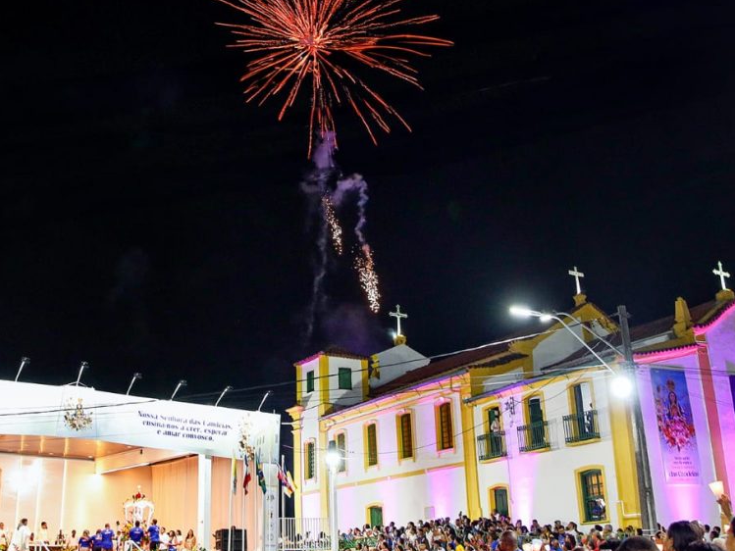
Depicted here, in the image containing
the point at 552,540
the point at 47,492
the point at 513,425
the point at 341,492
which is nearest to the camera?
the point at 552,540

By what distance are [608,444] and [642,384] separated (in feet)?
7.44

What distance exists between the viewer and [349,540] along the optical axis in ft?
93.4

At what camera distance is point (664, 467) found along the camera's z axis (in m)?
27.8

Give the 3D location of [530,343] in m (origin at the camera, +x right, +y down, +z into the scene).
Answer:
(6.52, 2.75, 34.58)

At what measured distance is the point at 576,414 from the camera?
3003 cm

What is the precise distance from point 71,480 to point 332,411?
1696cm

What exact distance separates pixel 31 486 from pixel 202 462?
6208 millimetres

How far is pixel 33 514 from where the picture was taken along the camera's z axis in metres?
26.9

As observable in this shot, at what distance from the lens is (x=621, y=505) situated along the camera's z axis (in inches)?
1081

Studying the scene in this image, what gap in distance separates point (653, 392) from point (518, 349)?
6637mm

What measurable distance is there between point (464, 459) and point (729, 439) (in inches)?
379

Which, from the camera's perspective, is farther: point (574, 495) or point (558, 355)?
point (558, 355)

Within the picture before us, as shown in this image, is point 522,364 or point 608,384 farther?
point 522,364

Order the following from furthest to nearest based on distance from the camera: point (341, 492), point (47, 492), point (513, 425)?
point (341, 492), point (513, 425), point (47, 492)

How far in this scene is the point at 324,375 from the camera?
4238 centimetres

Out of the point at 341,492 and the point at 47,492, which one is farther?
the point at 341,492

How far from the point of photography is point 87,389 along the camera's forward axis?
72.9 feet

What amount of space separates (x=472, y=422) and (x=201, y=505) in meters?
12.8

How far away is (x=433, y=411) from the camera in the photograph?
36.3 metres

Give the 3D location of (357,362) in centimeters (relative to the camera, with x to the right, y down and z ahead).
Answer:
(-52, 443, 4331)

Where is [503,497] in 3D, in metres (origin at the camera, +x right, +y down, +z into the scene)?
(5.08, 8.32, 32.20)

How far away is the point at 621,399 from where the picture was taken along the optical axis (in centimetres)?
2830
